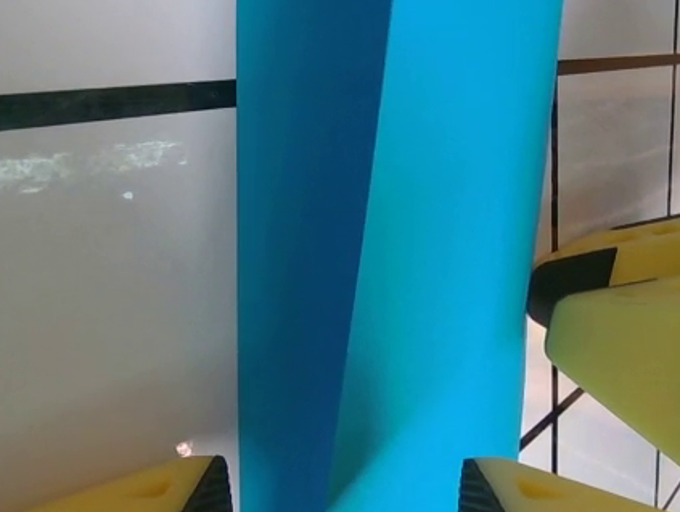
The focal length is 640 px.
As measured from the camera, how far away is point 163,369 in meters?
0.091

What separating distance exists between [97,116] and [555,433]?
166 mm

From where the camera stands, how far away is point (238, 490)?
105mm

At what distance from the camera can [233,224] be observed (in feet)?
0.319

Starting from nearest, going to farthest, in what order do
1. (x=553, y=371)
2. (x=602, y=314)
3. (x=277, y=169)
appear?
(x=277, y=169) → (x=602, y=314) → (x=553, y=371)

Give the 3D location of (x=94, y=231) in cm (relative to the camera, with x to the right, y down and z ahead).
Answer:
(-3.2, -0.3, 8.1)

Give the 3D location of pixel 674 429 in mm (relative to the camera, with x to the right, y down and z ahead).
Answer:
(63, 33, 120)

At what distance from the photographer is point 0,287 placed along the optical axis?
0.074m

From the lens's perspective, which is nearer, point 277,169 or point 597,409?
point 277,169

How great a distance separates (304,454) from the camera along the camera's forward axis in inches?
3.90

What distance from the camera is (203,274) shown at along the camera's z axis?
0.094 meters

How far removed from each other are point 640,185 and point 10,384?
21.2 cm

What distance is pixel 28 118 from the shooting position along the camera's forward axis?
0.074m

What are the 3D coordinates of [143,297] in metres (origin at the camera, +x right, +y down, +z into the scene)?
(-0.027, 0.006, 0.087)

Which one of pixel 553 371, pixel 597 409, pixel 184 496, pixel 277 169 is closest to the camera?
pixel 184 496

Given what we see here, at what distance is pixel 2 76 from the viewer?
71mm

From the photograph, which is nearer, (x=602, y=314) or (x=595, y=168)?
(x=602, y=314)

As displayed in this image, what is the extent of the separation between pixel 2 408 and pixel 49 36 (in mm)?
44

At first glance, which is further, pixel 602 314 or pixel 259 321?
pixel 602 314

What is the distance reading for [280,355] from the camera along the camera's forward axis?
0.103 meters

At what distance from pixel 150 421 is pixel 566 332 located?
8.9 cm

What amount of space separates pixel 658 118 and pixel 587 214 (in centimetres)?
6.5
